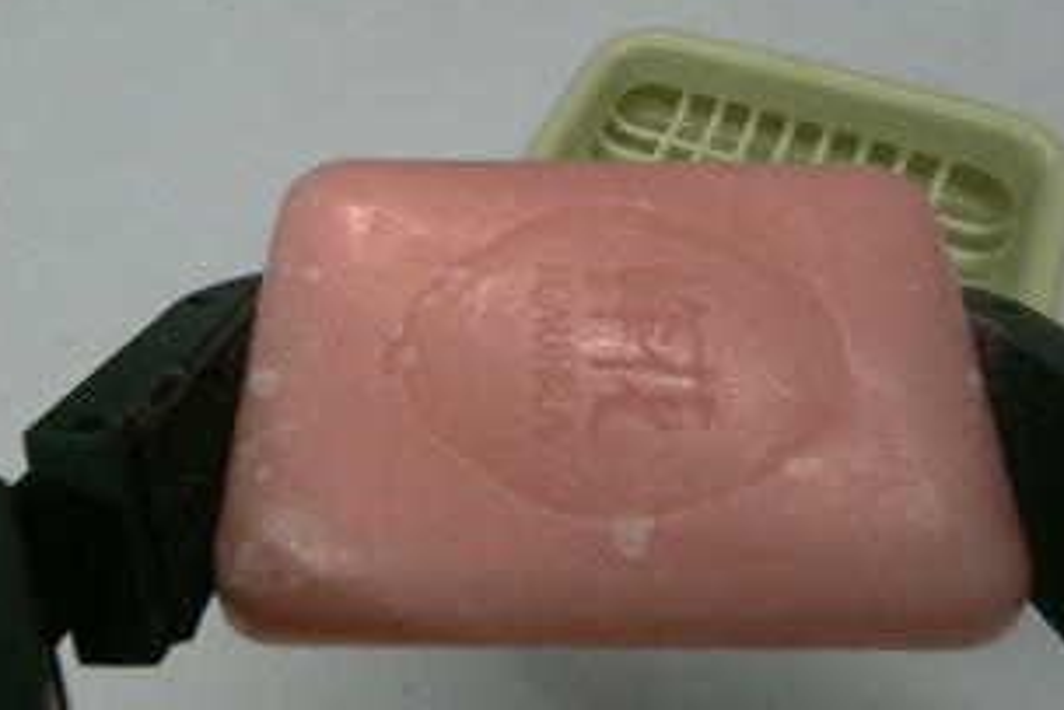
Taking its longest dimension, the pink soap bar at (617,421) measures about 71 millimetres.
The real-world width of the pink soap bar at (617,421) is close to 47 millimetres.
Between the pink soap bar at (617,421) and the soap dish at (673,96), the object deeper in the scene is the soap dish.
